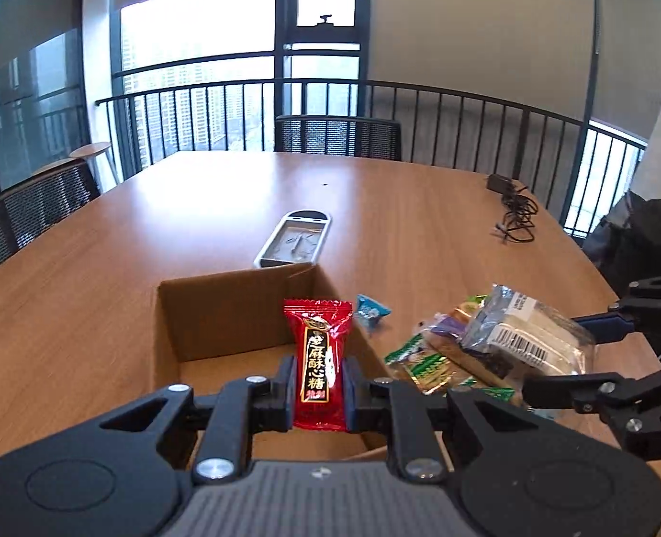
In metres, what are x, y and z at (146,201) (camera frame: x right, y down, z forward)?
(-0.428, -0.161, 0.747)

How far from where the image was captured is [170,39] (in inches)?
71.90

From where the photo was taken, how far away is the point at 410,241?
2.003 feet

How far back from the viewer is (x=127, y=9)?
1725mm

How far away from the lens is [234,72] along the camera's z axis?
189.1 cm

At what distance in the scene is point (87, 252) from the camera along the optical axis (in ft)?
1.779

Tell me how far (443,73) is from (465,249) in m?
1.452

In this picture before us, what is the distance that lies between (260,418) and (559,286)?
0.579m

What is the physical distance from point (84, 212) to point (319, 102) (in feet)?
4.657

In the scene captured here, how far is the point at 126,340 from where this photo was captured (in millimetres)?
369

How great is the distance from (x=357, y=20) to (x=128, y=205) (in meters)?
1.597

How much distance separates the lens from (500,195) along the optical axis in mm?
874

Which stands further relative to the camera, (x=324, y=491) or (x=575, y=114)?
(x=575, y=114)

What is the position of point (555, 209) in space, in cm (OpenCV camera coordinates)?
(132.9, -35.4, 178.1)

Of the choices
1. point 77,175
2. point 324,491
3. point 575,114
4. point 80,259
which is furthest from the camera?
point 575,114

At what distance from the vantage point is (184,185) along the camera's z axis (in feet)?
2.744

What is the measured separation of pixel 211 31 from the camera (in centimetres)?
177.4

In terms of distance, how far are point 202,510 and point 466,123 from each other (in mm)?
1942

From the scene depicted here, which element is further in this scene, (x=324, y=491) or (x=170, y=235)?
(x=170, y=235)

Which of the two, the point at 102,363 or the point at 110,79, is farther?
the point at 110,79

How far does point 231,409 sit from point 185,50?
8.098 ft

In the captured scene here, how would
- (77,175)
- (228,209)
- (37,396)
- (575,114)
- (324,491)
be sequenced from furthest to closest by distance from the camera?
(575,114) → (77,175) → (228,209) → (37,396) → (324,491)

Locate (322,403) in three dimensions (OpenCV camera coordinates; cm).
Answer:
(-0.3, 5.6, 14.2)
